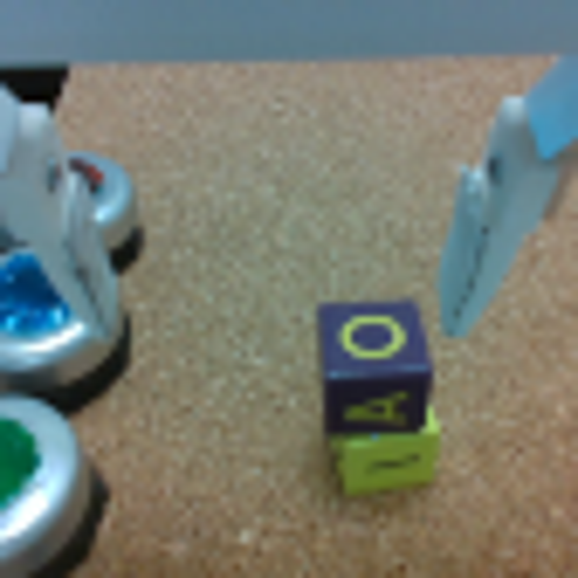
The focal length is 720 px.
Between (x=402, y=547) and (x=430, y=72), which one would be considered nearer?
(x=402, y=547)

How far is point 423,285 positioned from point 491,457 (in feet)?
0.323

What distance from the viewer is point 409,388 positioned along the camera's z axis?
0.239m

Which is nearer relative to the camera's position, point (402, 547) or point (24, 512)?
point (24, 512)

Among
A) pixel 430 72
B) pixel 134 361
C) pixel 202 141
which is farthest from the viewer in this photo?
pixel 430 72

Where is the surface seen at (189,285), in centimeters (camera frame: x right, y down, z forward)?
(-5.3, -0.2, 35.9)

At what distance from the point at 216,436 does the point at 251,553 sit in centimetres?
5.2

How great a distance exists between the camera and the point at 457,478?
0.923 ft

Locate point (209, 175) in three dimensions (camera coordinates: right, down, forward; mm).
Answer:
(-50, -67, 423)

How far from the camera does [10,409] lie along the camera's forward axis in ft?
0.859

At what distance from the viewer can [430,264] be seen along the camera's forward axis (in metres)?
0.366

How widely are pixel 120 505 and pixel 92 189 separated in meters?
0.151

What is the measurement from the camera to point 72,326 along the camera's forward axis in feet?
0.947

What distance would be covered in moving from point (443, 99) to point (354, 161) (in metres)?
0.091

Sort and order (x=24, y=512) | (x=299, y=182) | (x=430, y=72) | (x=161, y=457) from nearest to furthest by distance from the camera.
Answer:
(x=24, y=512) < (x=161, y=457) < (x=299, y=182) < (x=430, y=72)

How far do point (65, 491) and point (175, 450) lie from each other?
56mm

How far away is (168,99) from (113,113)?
1.47 inches

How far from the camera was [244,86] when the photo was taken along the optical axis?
1.622ft

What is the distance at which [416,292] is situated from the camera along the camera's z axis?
0.353 m

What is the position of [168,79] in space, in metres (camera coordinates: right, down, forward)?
(-0.088, -0.146, 0.502)

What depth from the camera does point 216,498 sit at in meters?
0.277

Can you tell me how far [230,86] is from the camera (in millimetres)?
495

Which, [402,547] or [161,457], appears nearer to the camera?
[402,547]
